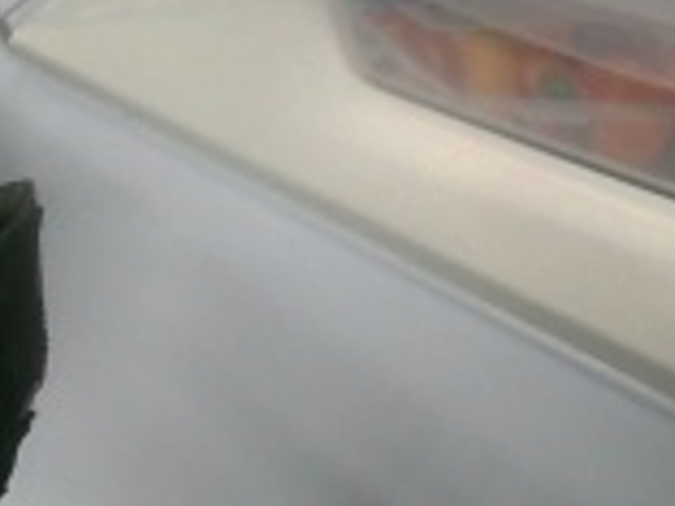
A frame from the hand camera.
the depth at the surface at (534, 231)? Around 187 millimeters
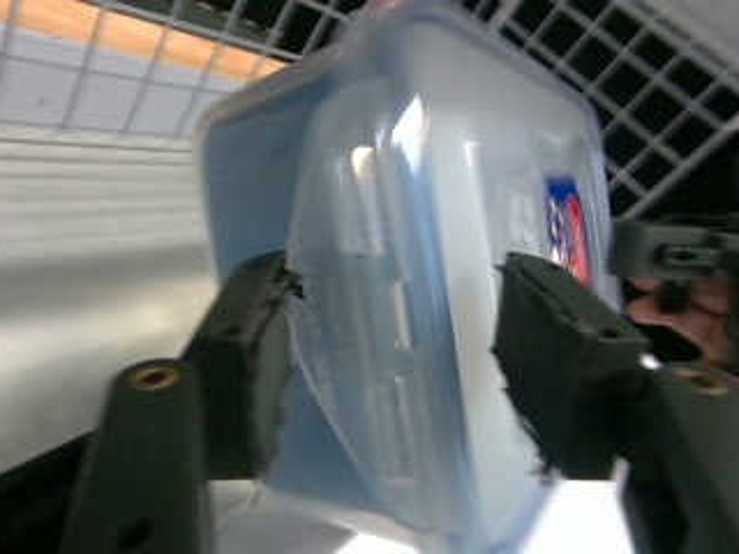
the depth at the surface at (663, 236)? Around 216 millimeters
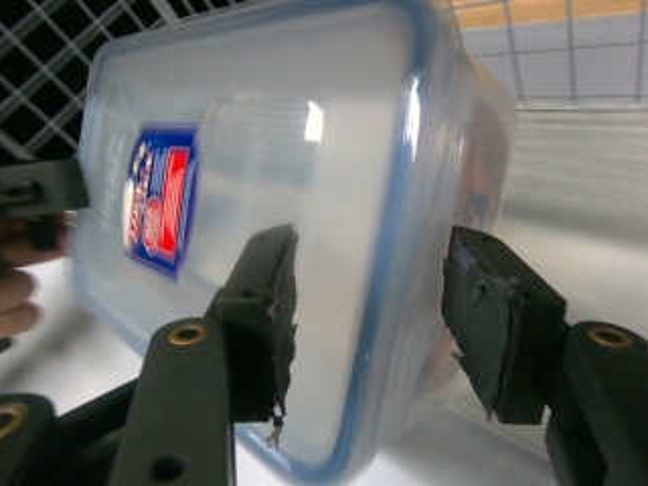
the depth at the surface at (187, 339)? Around 67 millimeters
